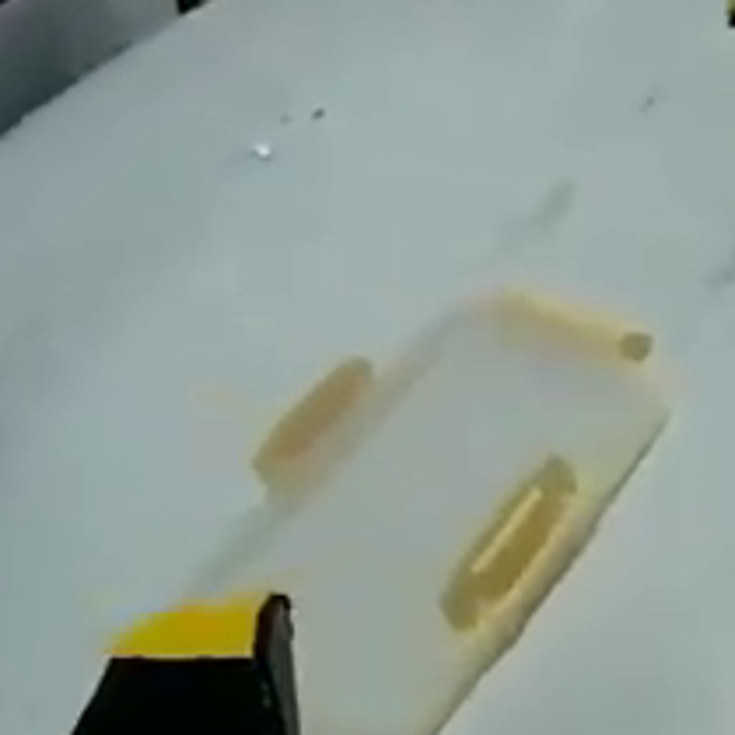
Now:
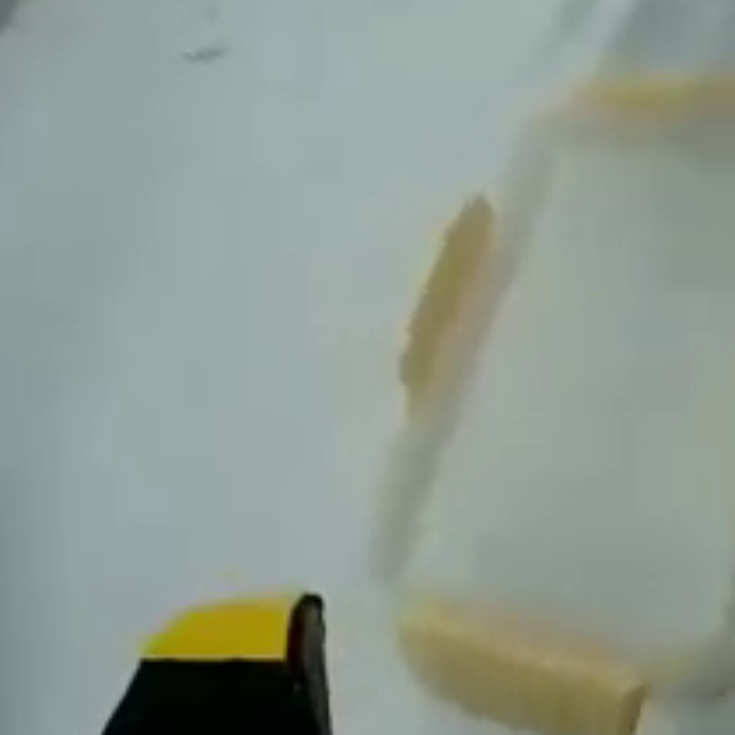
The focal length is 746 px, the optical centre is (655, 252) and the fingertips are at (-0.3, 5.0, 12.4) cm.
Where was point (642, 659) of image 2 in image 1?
out of view
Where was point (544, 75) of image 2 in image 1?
[490, 270]
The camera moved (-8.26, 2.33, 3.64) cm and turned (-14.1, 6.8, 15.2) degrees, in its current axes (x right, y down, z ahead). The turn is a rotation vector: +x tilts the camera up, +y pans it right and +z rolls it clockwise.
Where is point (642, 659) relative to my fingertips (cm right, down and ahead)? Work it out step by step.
Match in image 1: out of view, so can't triangulate
Estimated depth ≈ 16.4 cm
Right of the camera ≈ -0.3 cm
Down from the camera ≈ 10.0 cm
Offset = (right, down, depth) - fingertips = (-0.3, 10.0, 16.4) - (-0.3, 5.0, 12.4) = (0.0, 5.0, 4.0) cm
Is that point where the fingertips would close? no
